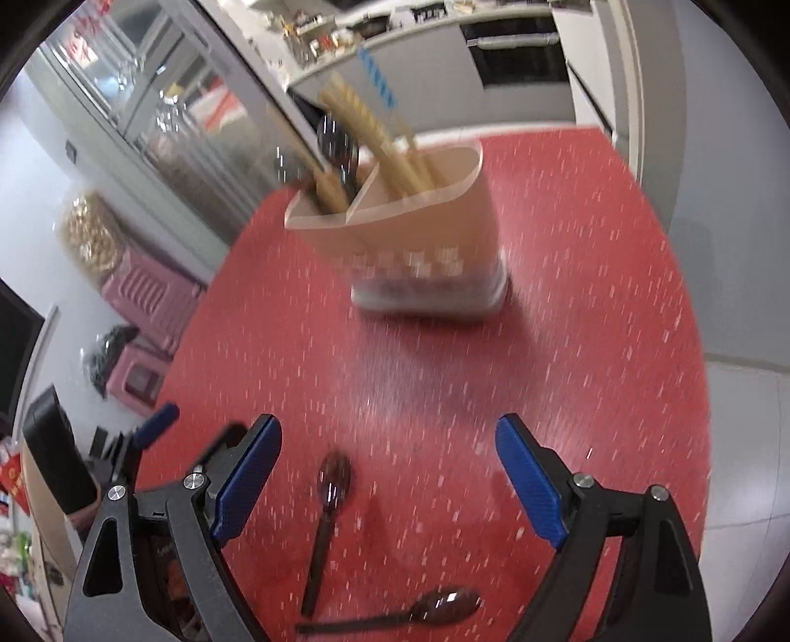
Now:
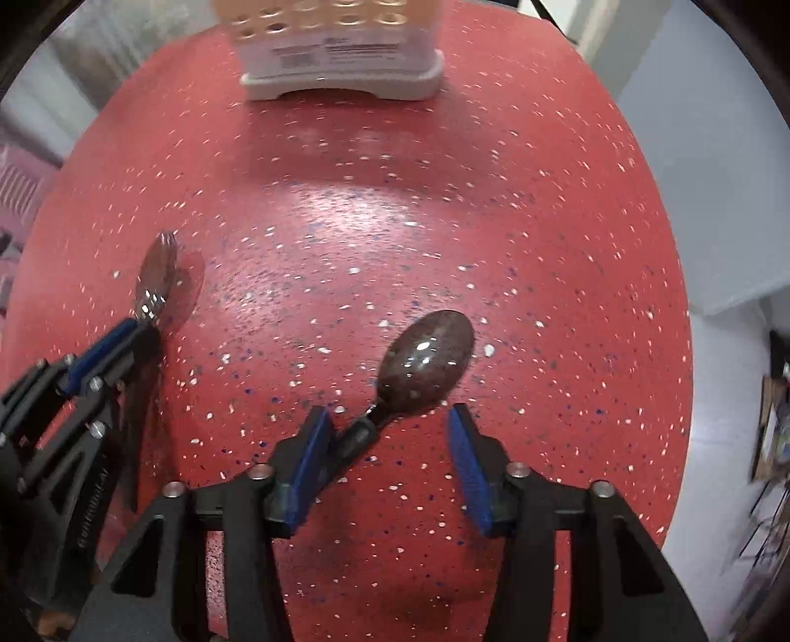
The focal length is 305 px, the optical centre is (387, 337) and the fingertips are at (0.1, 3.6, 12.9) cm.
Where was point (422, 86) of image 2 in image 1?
[491, 310]
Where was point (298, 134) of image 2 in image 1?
[402, 358]
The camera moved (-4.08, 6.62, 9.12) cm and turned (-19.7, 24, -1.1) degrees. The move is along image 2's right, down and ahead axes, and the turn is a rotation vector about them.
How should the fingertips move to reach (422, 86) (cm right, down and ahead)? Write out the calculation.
Same point in image 1: (491, 310)
Lens distortion: too large to triangulate
Depth ≈ 16.0 cm
Right of the camera ≈ 2.5 cm
Down from the camera ≈ -17.8 cm
From the fingertips = (right, down, depth) − fingertips = (2.5, -17.8, 16.0) − (0.1, 3.6, 12.9) = (2.4, -21.4, 3.1) cm
If I closed now, would that point be between the fingertips? no
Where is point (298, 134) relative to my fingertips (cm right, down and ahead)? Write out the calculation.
Same point in image 1: (402, 358)
Lens distortion: too large to triangulate
Depth ≈ 17.3 cm
Right of the camera ≈ -6.2 cm
Down from the camera ≈ -14.3 cm
From the fingertips = (right, down, depth) − fingertips = (-6.2, -14.3, 17.3) − (0.1, 3.6, 12.9) = (-6.3, -17.9, 4.4) cm
If I closed now, would that point be between the fingertips? no
